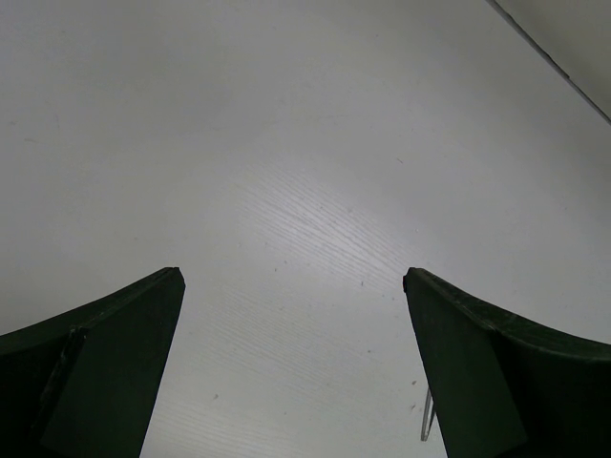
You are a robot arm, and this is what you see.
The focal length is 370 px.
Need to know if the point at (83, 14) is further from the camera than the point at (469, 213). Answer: No.
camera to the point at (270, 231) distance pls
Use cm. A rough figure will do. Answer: 37 cm.
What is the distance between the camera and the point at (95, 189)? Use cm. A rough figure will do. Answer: 31 cm.
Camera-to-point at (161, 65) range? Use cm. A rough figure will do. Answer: 34 cm.
